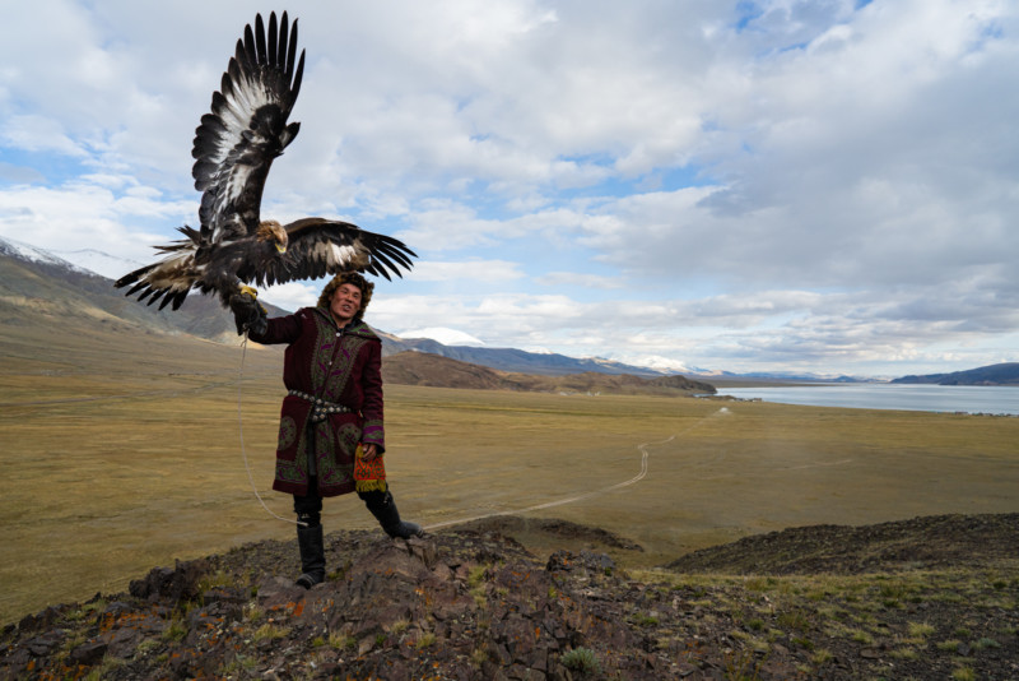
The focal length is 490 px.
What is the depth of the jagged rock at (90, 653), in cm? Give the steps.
Opposite edges: (69, 653), (105, 653)
True span ≈ 25.9 cm
Apparent span = 105 - 69 = 36 px
Distance from the camera = focal length × true span / apparent span = 490 × 25.9 / 36 = 352.5 cm
